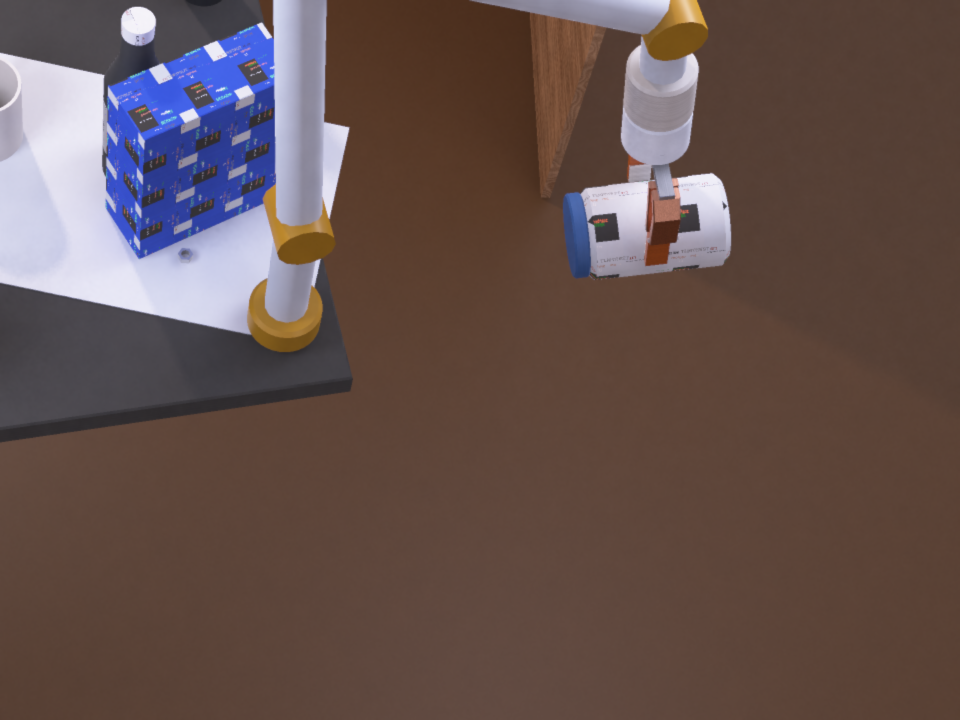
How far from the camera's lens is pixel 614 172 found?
343.2 centimetres

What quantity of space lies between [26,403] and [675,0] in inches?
27.46

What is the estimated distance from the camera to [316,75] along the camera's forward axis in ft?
5.773

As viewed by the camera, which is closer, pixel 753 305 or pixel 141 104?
pixel 141 104

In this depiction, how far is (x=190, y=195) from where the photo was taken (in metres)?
2.097

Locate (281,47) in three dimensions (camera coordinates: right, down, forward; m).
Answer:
(-0.153, -0.241, 1.726)

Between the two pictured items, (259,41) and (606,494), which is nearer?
(259,41)

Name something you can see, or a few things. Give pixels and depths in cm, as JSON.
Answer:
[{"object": "box", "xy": [192, 141], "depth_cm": 201.8}]

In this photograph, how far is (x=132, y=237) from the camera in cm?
212.9

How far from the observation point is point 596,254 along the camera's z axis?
6.948 feet

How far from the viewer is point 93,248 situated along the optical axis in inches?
84.27

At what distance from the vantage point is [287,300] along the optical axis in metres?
2.059

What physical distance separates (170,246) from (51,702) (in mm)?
948

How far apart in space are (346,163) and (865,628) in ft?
3.368

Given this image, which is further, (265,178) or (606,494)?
(606,494)

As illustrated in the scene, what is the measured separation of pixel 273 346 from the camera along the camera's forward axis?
2106 mm

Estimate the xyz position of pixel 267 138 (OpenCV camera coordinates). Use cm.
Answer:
(-19.9, -20.7, 209.3)

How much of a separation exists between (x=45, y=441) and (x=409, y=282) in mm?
582
